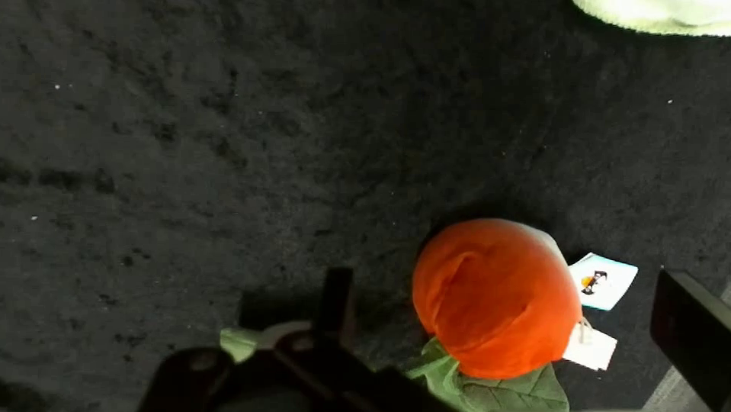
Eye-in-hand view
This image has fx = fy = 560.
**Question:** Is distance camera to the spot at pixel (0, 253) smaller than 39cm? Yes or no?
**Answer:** Yes

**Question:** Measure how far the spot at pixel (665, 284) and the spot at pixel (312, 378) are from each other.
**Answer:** About 103mm apart.

